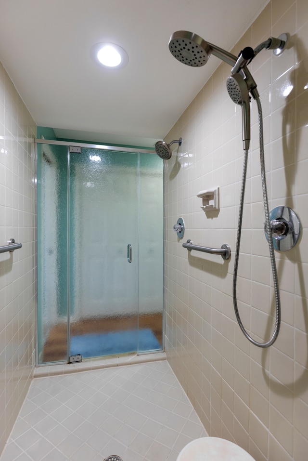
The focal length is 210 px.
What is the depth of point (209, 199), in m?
1.222
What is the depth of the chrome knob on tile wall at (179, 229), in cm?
171.7
